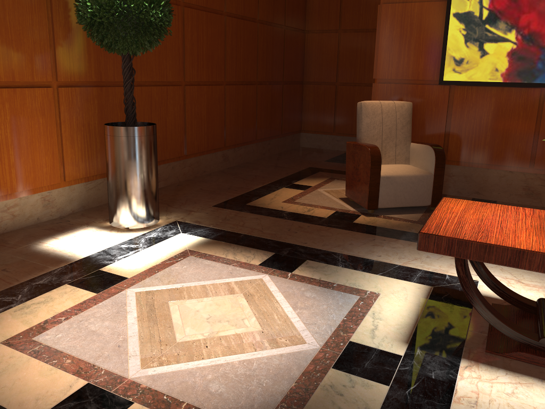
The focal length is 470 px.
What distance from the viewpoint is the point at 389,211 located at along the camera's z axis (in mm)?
4302

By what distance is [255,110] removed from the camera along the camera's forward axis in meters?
6.48

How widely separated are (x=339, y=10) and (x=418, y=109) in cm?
307

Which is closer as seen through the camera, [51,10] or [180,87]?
[51,10]

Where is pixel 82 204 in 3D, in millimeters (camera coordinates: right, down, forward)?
(-1643, 166, 4085)

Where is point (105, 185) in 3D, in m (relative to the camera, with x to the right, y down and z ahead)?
(-1.52, 0.00, 4.29)

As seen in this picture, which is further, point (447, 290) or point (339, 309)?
point (447, 290)

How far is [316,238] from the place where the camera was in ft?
11.5

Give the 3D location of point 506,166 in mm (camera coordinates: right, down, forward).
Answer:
(2308, -189, 4643)

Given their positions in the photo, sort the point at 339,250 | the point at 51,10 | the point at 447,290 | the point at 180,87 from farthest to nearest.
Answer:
1. the point at 180,87
2. the point at 51,10
3. the point at 339,250
4. the point at 447,290

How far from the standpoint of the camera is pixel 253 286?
2.71 metres

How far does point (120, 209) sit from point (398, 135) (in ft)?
8.64

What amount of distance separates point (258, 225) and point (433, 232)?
1.95m

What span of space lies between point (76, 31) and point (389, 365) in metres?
3.36

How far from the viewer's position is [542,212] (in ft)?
7.89

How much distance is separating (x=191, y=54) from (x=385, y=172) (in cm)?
246

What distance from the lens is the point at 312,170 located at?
19.8 ft

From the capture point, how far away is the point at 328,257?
316 centimetres

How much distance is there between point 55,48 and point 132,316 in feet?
7.67

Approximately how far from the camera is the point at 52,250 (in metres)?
3.16

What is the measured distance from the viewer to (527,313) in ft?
7.77

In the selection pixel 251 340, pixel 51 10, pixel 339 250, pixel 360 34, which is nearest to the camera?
pixel 251 340

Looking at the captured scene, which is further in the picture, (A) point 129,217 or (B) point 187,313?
(A) point 129,217
